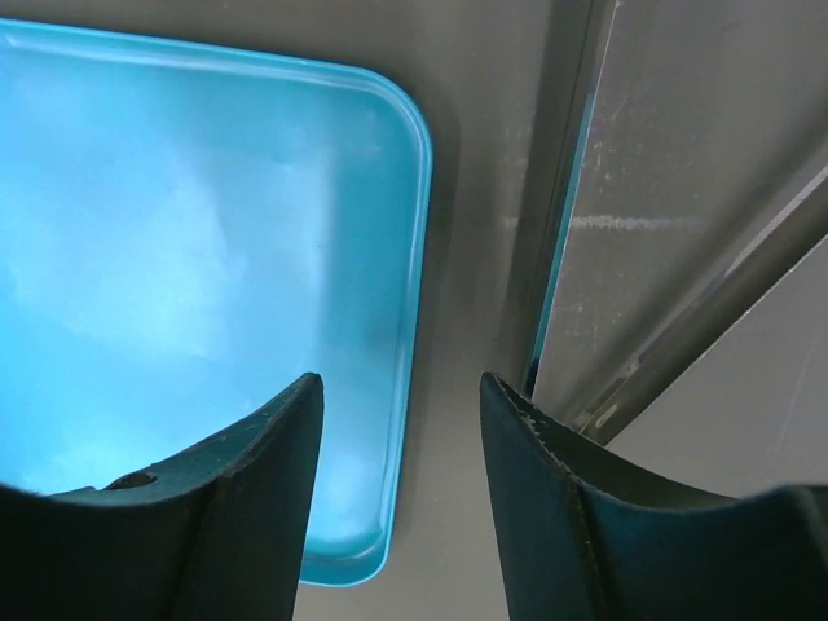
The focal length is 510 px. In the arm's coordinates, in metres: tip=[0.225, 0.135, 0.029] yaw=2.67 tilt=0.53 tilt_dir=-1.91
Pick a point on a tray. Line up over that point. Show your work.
Tray: pixel (214, 207)
Spot straight below the gripper: (407, 355)
Error right in the image ≈ -0.059 m
Error up in the image ≈ 0.047 m
Image right, in the arm's axes = (cos(yaw), sin(yaw)) = (cos(2.67), sin(2.67)) = (-0.891, 0.454)
Image up, in the arm's axes = (-sin(yaw), cos(yaw)) = (-0.454, -0.891)
Move = error right × image right + error up × image up = -0.059 × (-0.891, 0.454) + 0.047 × (-0.454, -0.891) = (0.031, -0.069) m
Goal = tip + move = (0.225, 0.135) + (0.031, -0.069) = (0.256, 0.066) m
Distance to move = √(0.031² + (-0.069)²) = 0.076 m
Lined up before moving (within 0.02 m)? 0.076 ≥ 0.02, so no
